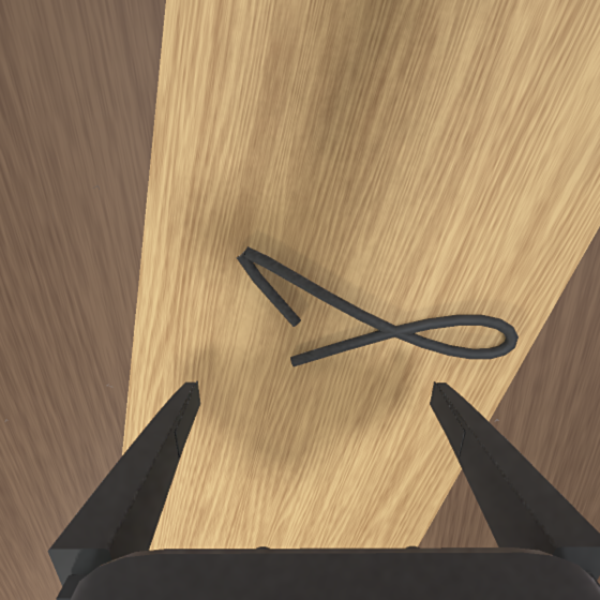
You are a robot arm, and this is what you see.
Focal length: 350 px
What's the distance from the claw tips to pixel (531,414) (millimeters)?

166 millimeters

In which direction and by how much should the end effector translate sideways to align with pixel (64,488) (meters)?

left: 0.192 meters

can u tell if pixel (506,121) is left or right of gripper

right

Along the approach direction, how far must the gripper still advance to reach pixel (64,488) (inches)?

2.5 inches

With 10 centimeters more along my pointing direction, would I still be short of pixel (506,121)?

no

